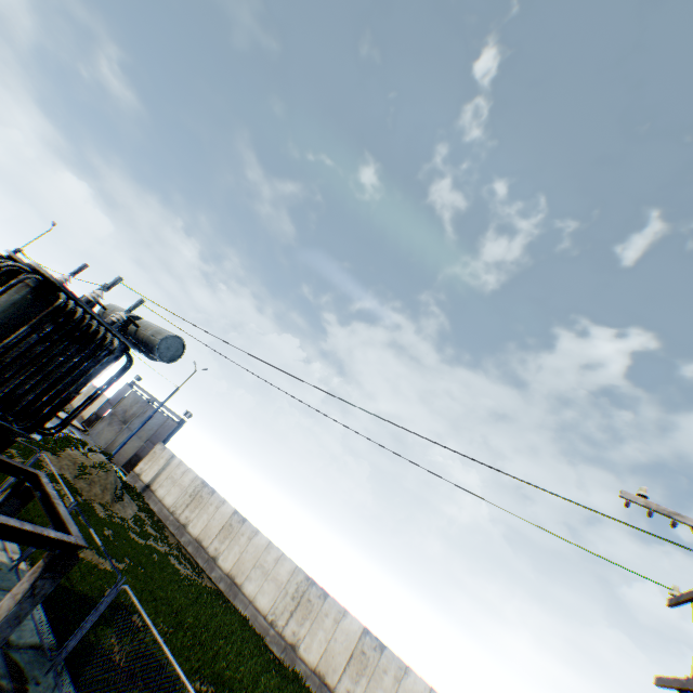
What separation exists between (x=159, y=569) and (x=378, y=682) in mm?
11763

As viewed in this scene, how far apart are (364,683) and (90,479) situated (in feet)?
59.1

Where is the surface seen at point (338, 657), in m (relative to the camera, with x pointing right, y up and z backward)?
(-0.40, -15.27, -17.00)

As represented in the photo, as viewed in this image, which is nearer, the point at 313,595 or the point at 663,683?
the point at 663,683

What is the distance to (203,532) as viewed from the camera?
23.4m

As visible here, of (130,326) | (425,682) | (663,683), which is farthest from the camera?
(425,682)

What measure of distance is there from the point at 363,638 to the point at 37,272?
20.2 meters

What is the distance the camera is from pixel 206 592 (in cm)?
1878

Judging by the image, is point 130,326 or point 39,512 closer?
point 130,326

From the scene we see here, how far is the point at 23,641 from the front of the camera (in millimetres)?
8328

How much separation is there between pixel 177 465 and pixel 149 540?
822 cm

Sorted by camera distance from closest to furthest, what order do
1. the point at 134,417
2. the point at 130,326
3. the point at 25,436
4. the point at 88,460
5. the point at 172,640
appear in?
the point at 25,436 → the point at 130,326 → the point at 172,640 → the point at 88,460 → the point at 134,417

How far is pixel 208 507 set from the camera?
80.4 ft

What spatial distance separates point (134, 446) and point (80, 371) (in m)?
27.3

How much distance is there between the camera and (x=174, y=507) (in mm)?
25328

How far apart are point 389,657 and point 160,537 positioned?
15.0 meters

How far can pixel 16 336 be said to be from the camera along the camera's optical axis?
21.6 ft

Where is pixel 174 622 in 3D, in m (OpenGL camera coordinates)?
(-6.83, -10.97, -13.80)

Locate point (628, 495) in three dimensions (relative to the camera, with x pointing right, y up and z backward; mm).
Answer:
(4446, -2346, -5461)

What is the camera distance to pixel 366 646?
16938 mm

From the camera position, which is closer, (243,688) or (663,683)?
(663,683)

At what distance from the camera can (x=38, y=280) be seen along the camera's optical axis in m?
7.16

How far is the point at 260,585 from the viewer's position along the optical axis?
66.2 ft
